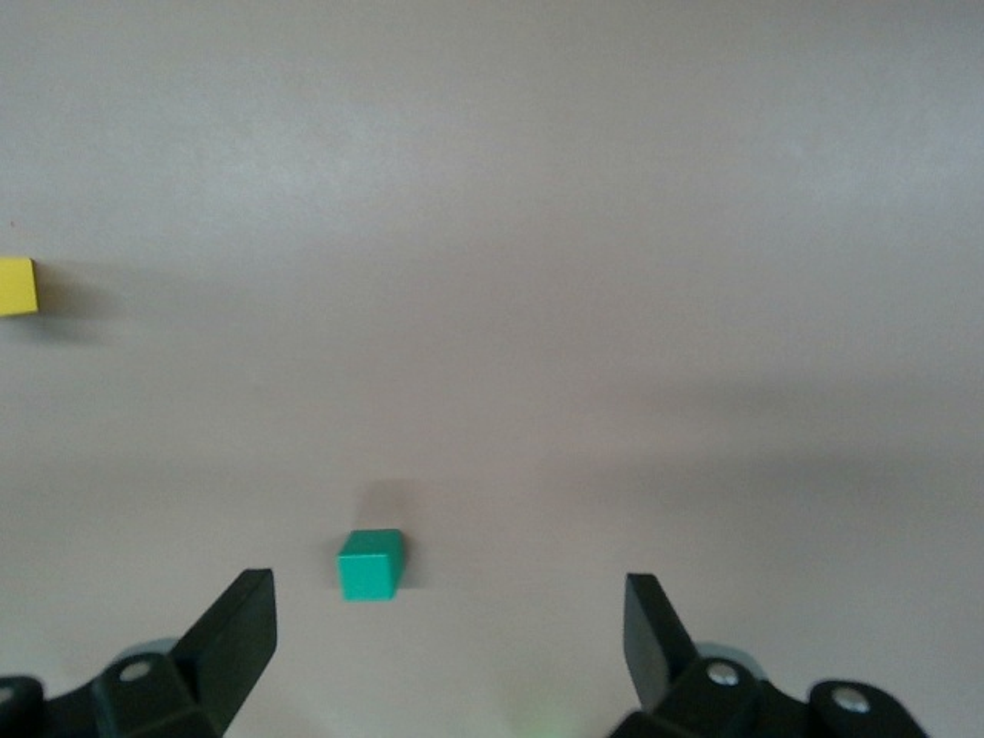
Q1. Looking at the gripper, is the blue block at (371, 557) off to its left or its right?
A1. Left.

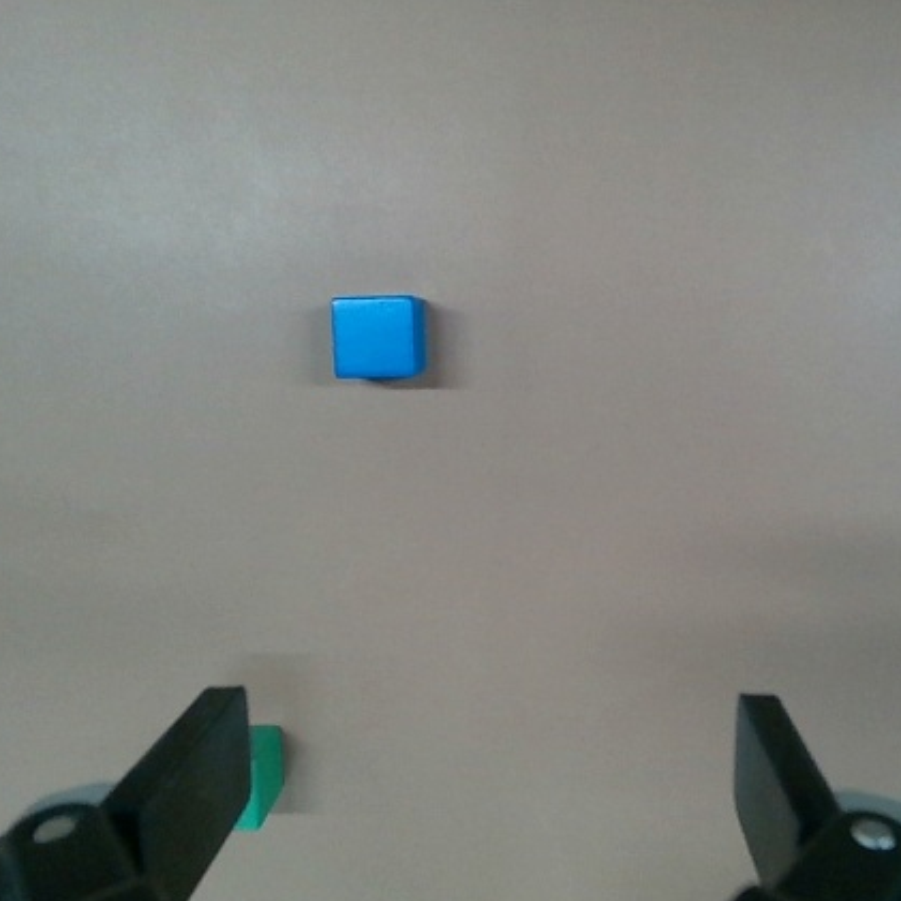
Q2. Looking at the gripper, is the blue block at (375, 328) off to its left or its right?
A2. Left.

